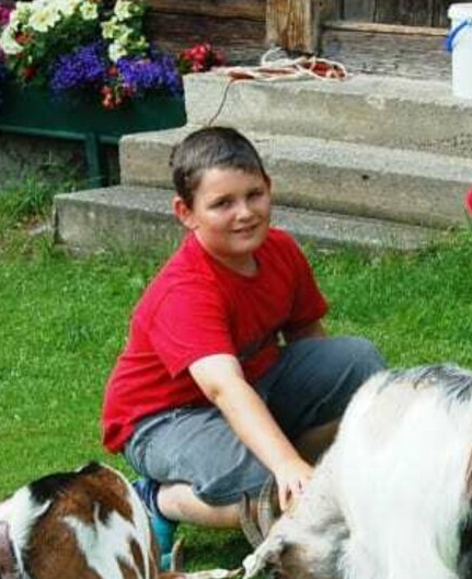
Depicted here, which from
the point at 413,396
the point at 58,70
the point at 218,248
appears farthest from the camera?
the point at 58,70

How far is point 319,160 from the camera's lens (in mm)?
9601

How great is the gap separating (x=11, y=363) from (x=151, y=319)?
283 centimetres

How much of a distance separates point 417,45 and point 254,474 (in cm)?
589

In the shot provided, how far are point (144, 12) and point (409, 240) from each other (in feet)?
11.2

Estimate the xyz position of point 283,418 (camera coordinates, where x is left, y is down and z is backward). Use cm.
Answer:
(-14, 38, -539)

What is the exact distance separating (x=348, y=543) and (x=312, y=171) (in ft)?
18.2

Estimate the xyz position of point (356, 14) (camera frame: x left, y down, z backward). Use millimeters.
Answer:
(-735, -1673, -11020)

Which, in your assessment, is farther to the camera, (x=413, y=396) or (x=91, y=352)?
(x=91, y=352)

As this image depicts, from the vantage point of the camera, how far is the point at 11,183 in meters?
11.9

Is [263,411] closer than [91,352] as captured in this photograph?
Yes

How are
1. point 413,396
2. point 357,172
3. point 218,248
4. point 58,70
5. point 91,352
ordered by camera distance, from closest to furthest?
point 413,396
point 218,248
point 91,352
point 357,172
point 58,70

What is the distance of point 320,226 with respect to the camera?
923 cm

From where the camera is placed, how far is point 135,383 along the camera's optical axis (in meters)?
5.32

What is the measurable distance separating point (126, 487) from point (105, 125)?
7.35m

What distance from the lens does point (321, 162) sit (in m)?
9.57

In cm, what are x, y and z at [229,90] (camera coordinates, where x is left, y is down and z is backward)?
(4, -115, -1054)

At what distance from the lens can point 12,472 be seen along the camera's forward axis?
6391mm

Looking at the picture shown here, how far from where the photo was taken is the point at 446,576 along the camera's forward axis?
3885mm

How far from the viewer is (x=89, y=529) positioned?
12.6 feet

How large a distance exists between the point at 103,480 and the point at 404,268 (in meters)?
4.54

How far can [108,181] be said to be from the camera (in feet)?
38.0

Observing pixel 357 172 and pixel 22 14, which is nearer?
pixel 357 172
